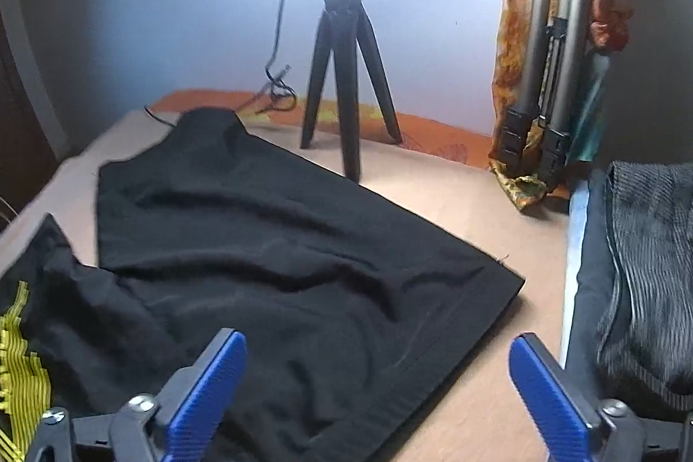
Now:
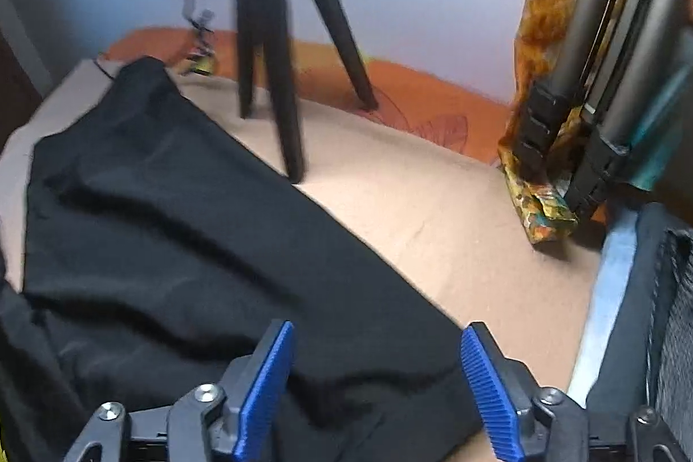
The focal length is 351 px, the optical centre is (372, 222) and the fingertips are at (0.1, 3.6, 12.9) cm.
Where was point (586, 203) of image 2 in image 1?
[550, 175]
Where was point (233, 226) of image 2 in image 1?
[316, 205]
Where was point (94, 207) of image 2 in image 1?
[181, 204]
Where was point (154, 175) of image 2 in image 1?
[240, 180]
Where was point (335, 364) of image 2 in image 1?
[402, 275]
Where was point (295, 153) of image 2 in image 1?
[356, 160]
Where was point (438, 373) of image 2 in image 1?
[476, 269]
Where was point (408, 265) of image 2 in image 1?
[441, 224]
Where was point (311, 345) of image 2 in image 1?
[382, 267]
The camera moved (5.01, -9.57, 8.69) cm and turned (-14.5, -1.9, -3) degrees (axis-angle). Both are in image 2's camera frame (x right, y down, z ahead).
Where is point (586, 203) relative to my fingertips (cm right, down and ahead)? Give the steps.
Match in image 1: (550, 175)
Lens distortion: large, but it has little effect on this depth
With the camera's turn undone = (550, 175) rotated by (14.5, 1.9, 3) degrees = (582, 88)
Shift in y = 88 − 203 = -115 px
Pixels from centre = 88 − 222 = -134 px
Depth = (focal length × move down − pixels from centre × move ahead) / shift = (351 × (-9.57) − (-134) × 8.69) / (-115) = (-3359.07 − (-1164.46)) / (-115) = -2194.61 / (-115) = 19.1 cm
Right of the camera ≈ 13.5 cm
Down from the camera ≈ -1.2 cm
From the fingertips = (right, down, depth) − fingertips = (13.5, -1.2, 19.1) − (0.1, 3.6, 12.9) = (13.4, -4.8, 6.2) cm
Between the fingers? no
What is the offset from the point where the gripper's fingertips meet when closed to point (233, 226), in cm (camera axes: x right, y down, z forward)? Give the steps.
Match in image 1: (316, 205)
Lens distortion: small
With the camera's turn undone = (316, 205) rotated by (14.5, 1.9, 3) degrees = (329, 110)
Shift in y = 110 − 226 = -116 px
Pixels from centre = 110 − 222 = -112 px
Depth = (focal length × move down − pixels from centre × move ahead) / shift = (351 × (-9.57) − (-112) × 8.69) / (-116) = (-3359.07 − (-973.28)) / (-116) = -2385.79 / (-116) = 20.6 cm
Right of the camera ≈ -8.7 cm
Down from the camera ≈ 0.2 cm
From the fingertips = (right, down, depth) − fingertips = (-8.7, 0.2, 20.6) − (0.1, 3.6, 12.9) = (-8.8, -3.4, 7.7) cm
Between the fingers? no
